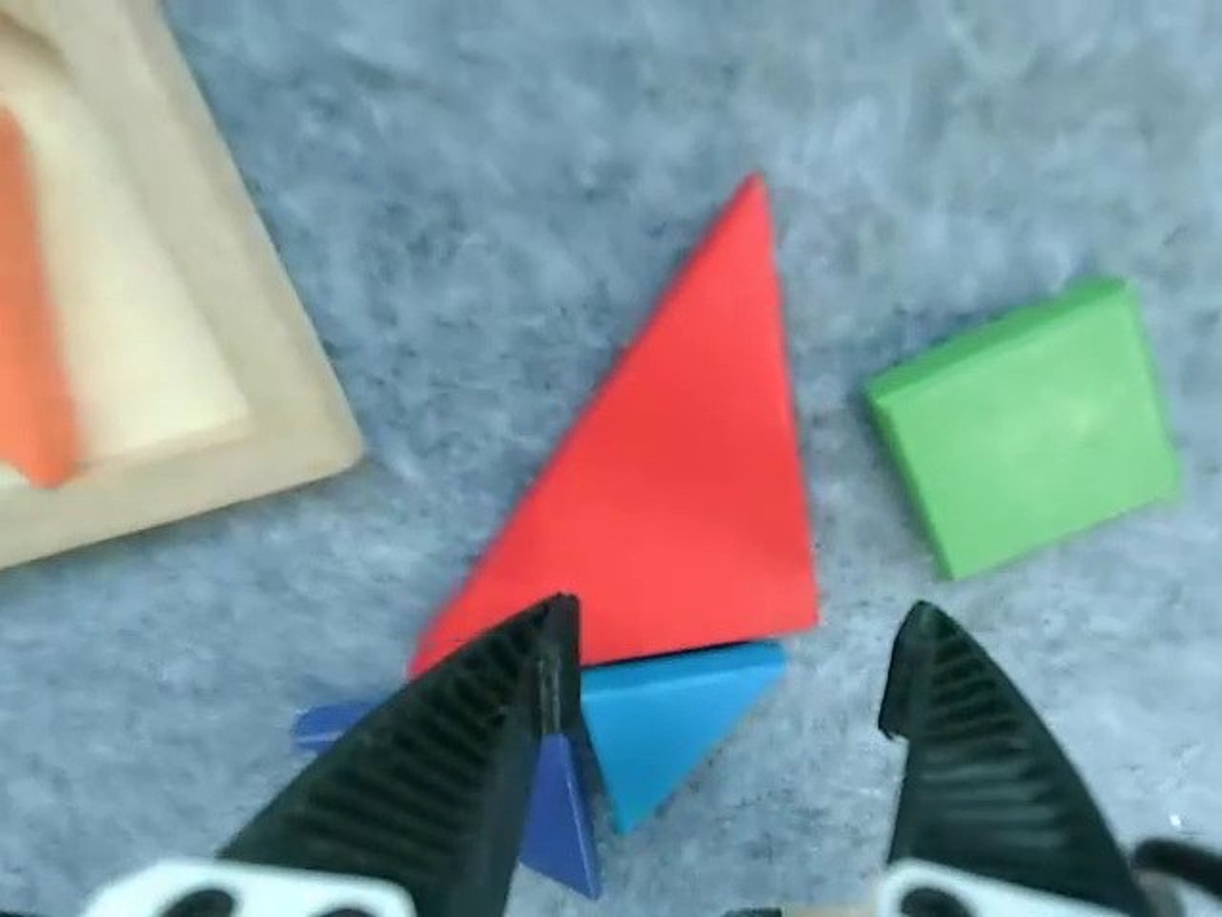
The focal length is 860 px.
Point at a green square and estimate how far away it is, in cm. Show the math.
Position in the image: (1022, 426)
Edge pixels: (989, 322), (1074, 533)
Span in pixels = sqrt((1074 - 989)^2 + (533 - 322)^2) = 227 px
Actual span ≈ 3.3 cm
Distance = focal length * actual span / span in pixels = 860 * 3.3 / 227 = 12.5 cm
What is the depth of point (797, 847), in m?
0.16
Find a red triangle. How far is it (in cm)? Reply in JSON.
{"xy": [669, 480], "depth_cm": 12.3}
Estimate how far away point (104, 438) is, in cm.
12.3
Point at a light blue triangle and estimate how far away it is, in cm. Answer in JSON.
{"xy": [659, 717], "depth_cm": 13.9}
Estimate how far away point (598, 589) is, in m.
0.13
